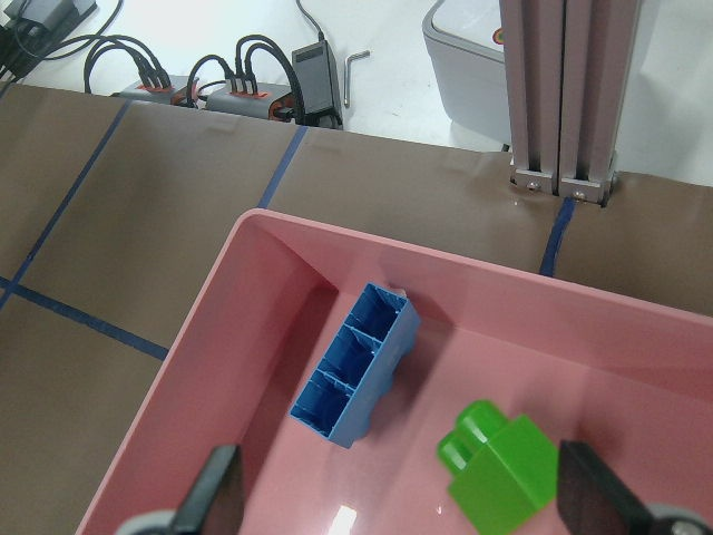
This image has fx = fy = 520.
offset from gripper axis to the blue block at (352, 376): left 16 millimetres and down 32 millimetres
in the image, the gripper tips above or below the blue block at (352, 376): below
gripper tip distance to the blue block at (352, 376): 177 millimetres
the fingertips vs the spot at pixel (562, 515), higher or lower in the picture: higher
